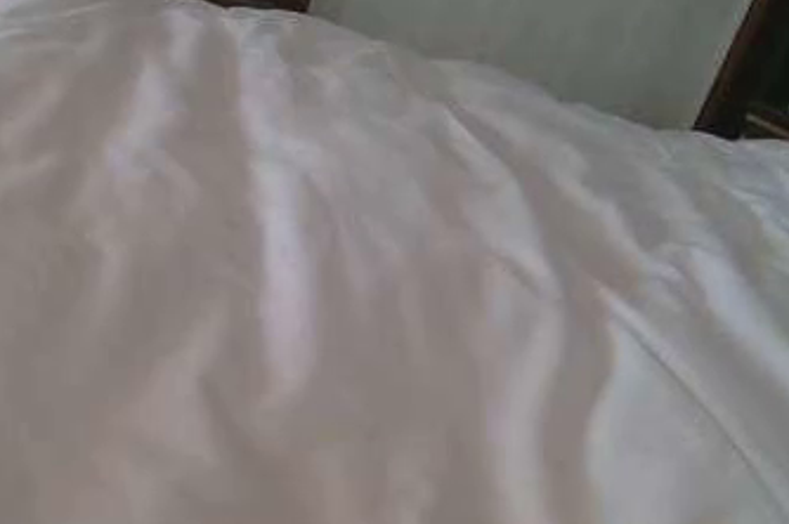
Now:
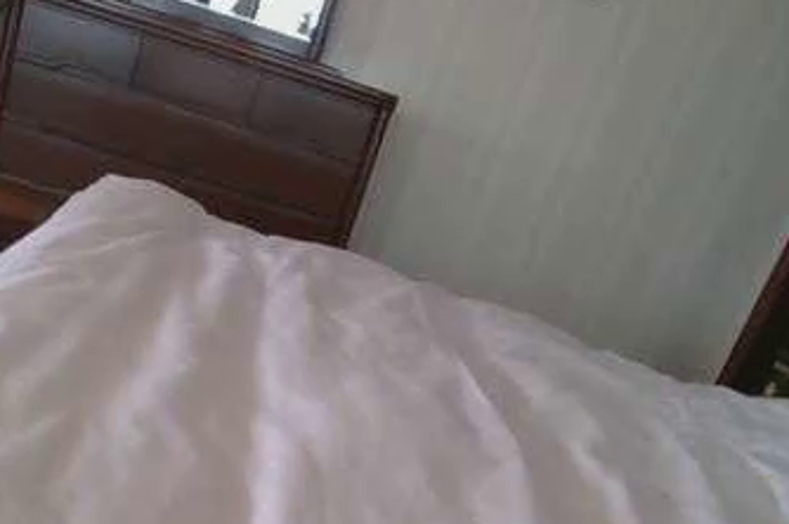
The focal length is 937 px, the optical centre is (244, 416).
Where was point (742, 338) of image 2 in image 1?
[714, 92]
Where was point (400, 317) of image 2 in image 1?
[376, 71]
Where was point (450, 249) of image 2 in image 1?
[408, 27]
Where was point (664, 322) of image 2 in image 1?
[631, 88]
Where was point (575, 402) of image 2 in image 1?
[559, 141]
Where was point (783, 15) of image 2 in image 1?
out of view
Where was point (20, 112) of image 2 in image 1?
out of view
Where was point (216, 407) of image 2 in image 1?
[210, 148]
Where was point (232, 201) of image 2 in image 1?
out of view
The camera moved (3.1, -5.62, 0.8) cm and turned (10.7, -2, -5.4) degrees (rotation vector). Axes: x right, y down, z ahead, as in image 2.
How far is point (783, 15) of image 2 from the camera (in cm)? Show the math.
Same point in image 1: out of view, so can't triangulate
Depth ≈ 306.9 cm
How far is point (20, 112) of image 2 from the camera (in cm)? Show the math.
Same point in image 1: out of view, so can't triangulate
Depth ≈ 276.1 cm
